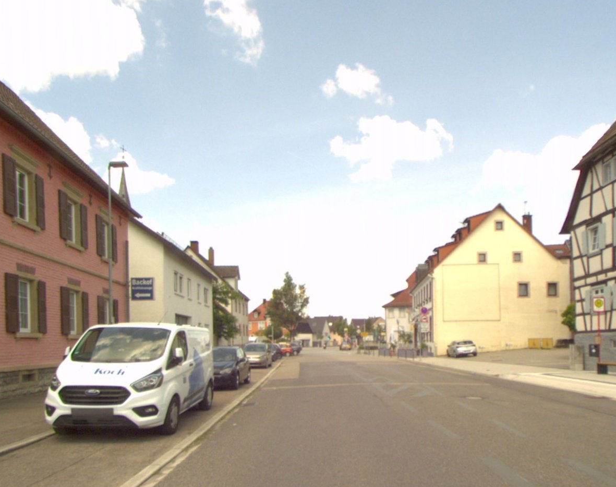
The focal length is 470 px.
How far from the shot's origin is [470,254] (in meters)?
43.7

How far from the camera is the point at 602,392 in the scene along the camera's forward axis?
39.4 feet

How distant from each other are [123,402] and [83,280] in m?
11.5

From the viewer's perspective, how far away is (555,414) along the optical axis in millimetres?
9633

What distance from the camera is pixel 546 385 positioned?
15.2 m

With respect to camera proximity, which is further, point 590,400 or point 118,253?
point 118,253

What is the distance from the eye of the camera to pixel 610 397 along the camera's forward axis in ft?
37.7

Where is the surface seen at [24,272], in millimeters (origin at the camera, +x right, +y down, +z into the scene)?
(-7829, 929, 13841)

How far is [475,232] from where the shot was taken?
1734 inches

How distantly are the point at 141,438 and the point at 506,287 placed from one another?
40.6m

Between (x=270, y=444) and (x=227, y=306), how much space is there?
44.7 meters

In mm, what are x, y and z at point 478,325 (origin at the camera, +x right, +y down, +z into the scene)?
(15801, 7517, 42154)

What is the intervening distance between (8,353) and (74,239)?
18.7 feet

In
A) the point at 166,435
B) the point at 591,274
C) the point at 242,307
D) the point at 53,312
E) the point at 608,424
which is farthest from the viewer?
the point at 242,307

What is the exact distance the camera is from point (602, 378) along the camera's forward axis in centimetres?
1593

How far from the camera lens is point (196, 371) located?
964 centimetres

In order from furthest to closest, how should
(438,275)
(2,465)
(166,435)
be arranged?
(438,275), (166,435), (2,465)

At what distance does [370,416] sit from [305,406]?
292cm

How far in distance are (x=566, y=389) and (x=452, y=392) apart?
12.0 feet

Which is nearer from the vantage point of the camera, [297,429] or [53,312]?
[297,429]

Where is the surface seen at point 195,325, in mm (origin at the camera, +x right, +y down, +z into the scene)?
(-7861, 5882, 33602)

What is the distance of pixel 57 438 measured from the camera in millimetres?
7173

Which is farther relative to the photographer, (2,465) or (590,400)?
(590,400)
